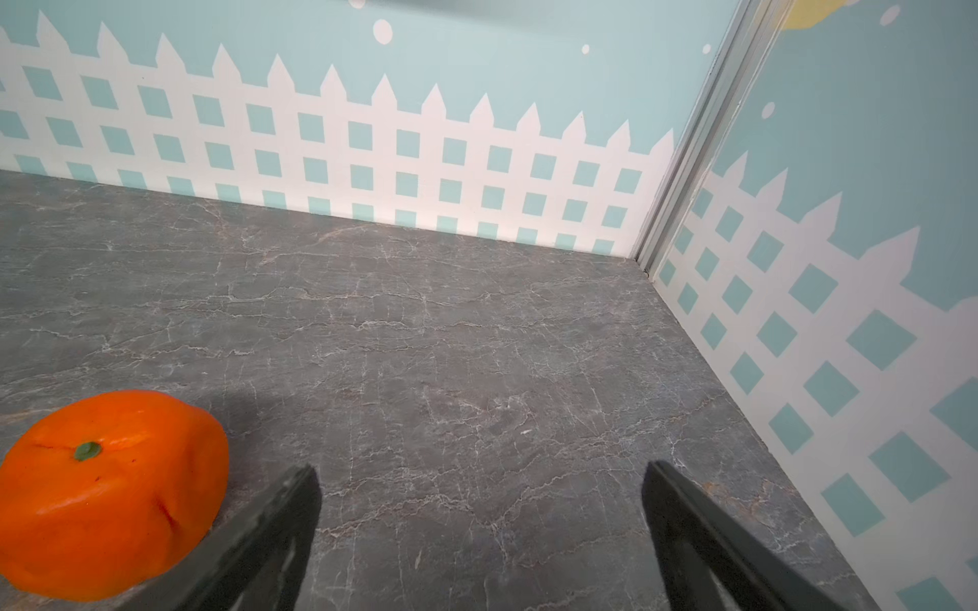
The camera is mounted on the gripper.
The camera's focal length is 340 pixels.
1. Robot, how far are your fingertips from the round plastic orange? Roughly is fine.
~0.14 meters
